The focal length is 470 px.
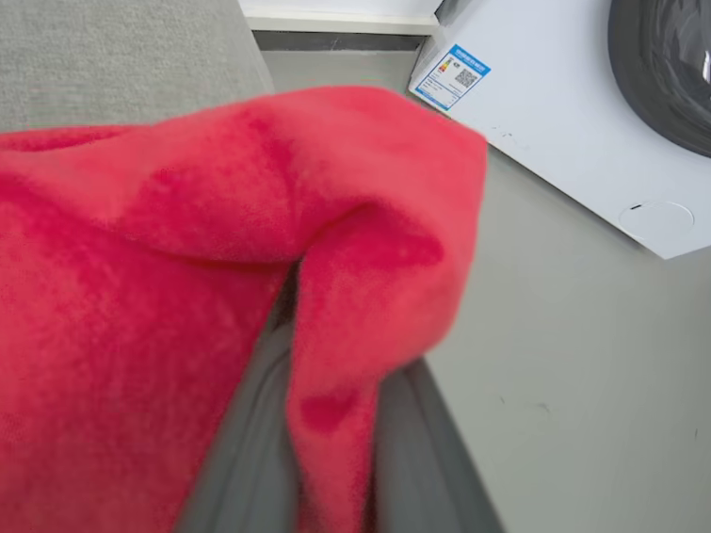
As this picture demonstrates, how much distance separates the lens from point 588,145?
712 millimetres

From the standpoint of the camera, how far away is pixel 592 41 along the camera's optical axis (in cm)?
57.5

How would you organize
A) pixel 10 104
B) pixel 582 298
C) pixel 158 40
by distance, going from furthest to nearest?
pixel 582 298 → pixel 158 40 → pixel 10 104

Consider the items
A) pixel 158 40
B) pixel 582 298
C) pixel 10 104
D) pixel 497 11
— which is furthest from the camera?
pixel 582 298

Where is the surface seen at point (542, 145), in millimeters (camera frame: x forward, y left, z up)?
(738, -299, 194)

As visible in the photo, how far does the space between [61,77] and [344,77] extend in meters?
0.546

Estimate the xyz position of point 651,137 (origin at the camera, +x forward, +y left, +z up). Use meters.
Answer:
(0.672, -0.429, 0.187)

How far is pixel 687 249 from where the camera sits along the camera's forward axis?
2.765 feet

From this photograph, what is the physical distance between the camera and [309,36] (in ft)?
2.083

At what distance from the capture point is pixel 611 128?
67.5 centimetres

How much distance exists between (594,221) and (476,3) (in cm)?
45.6

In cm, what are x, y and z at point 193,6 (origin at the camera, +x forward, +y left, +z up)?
(21.9, 8.2, 13.2)

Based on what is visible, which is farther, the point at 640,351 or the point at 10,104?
the point at 640,351

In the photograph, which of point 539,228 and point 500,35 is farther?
point 539,228

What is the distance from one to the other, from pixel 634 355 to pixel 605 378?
0.098 meters

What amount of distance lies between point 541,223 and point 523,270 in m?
0.109

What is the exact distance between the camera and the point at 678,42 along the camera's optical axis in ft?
1.716

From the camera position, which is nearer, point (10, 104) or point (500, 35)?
point (10, 104)

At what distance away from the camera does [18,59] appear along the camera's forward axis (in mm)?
157

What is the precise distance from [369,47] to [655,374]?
0.675 metres

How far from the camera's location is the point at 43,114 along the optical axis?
15.4 centimetres

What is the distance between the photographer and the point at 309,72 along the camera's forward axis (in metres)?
0.637

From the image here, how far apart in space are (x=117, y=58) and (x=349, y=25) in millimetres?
549
